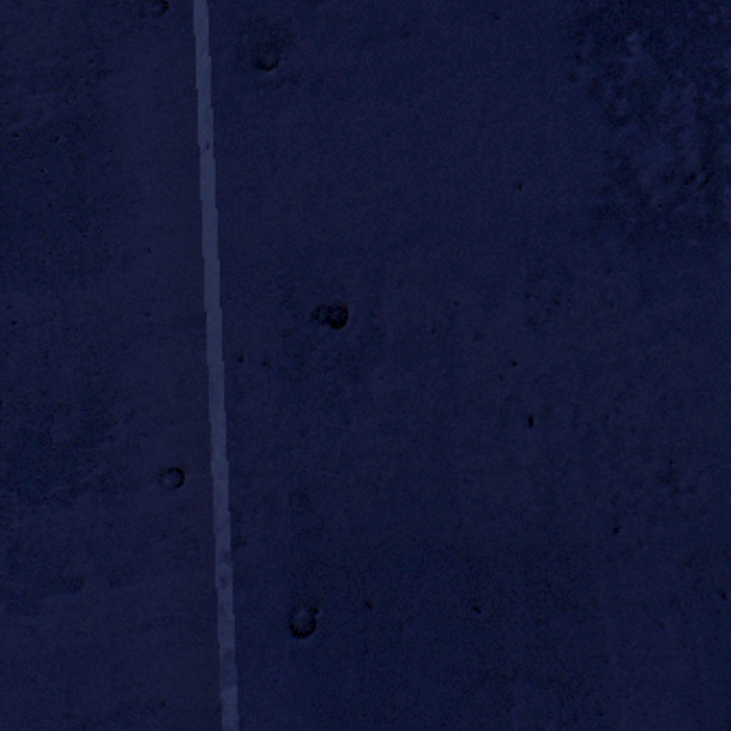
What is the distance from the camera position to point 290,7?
4.29 feet

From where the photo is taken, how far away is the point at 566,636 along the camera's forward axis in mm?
945

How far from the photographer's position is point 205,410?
54.6 inches

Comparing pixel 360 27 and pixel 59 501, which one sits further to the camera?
pixel 59 501

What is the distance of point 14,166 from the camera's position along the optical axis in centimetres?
163

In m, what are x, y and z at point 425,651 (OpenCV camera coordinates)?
(0.09, 0.42, 0.98)

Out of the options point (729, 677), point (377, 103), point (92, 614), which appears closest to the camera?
point (729, 677)

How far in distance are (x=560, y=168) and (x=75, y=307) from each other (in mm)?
1012

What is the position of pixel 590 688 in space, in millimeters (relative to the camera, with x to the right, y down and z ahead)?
(316, 455, 920)

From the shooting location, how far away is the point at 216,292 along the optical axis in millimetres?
1216

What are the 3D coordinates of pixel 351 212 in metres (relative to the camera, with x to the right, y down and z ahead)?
(-0.02, -0.25, 1.18)

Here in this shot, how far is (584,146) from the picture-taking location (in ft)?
3.68

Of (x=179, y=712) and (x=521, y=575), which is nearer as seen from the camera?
(x=521, y=575)

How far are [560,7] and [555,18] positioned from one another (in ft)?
0.06

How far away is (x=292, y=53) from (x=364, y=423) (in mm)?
671

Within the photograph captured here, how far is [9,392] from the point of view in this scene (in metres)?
1.50

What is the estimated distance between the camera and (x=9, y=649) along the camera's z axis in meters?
1.35

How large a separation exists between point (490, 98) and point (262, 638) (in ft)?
3.07

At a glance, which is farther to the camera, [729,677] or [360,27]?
[360,27]

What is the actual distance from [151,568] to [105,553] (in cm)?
10

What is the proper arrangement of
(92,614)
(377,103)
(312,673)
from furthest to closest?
(92,614), (377,103), (312,673)

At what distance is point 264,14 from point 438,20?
32 centimetres

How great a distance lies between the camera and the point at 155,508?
4.46ft
